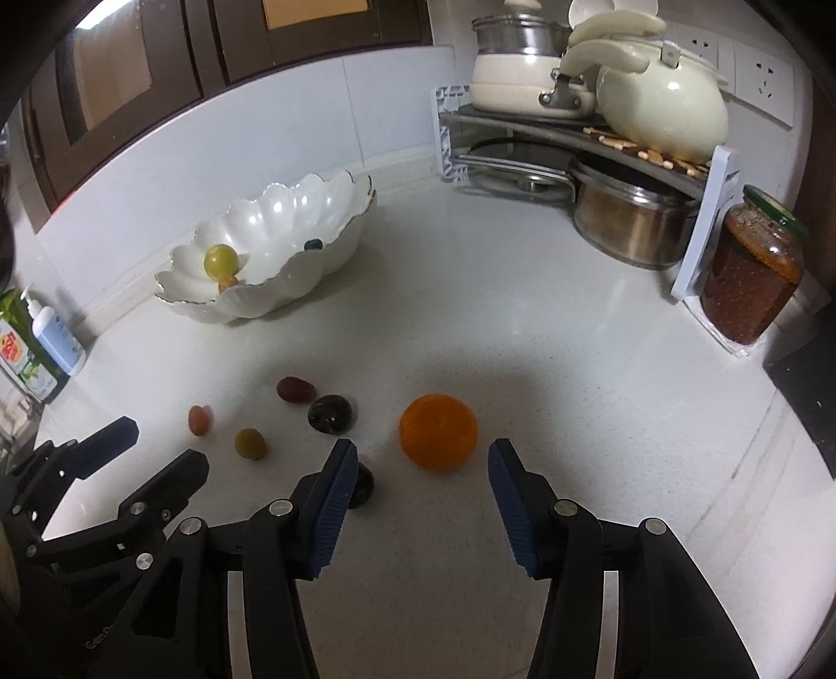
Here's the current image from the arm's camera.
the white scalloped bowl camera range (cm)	39.8
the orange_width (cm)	4.3
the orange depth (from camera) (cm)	16.7
